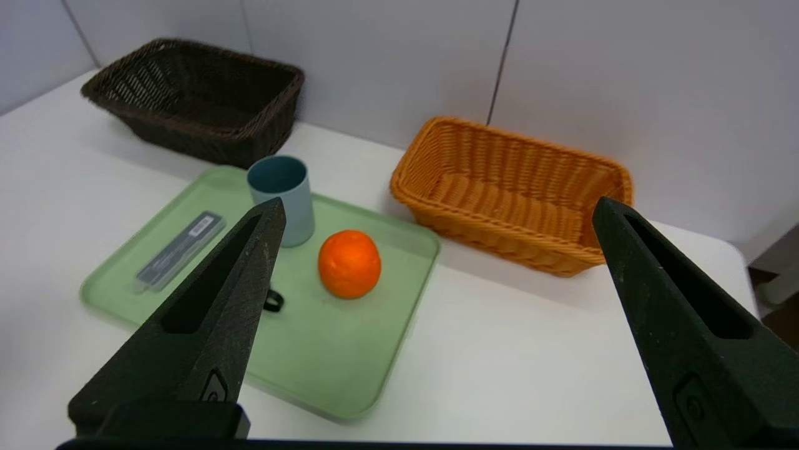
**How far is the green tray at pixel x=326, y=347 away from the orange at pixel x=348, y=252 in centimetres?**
Around 10.8 centimetres, point to point.

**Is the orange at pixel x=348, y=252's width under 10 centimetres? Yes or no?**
Yes

